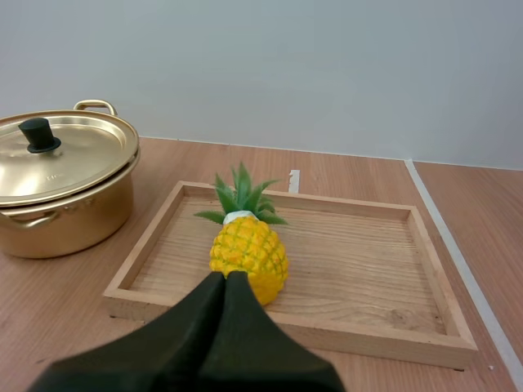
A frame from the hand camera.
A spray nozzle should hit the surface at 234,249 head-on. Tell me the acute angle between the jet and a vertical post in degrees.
25°
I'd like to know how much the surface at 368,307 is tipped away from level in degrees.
1°
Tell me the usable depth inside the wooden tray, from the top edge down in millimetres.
16 mm
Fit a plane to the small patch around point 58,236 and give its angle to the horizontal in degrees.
78°
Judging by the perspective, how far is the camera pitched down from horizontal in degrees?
35°
